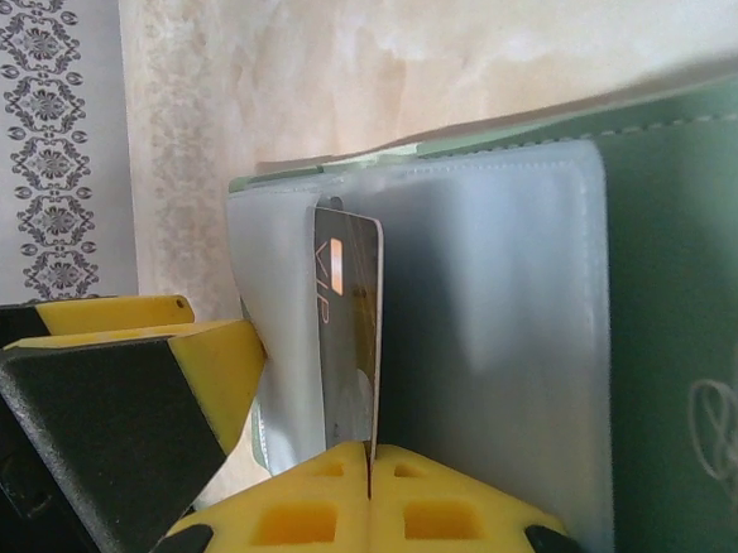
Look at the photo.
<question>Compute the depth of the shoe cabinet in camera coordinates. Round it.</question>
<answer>I can't spot any shoe cabinet.</answer>
<question>How far off is the black card from whoever took this picture? Round it.</question>
<answer>Maybe 5 inches.</answer>
<question>What's the camera depth reading for the spot at 346,475? Round it.</question>
<answer>Somewhere near 3 inches.</answer>
<question>How far is the spot at 463,504 from where the picture was taken? Round it.</question>
<answer>Looks like 3 inches.</answer>
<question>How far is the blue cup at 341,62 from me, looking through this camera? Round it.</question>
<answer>I don't see any blue cup in this image.</answer>
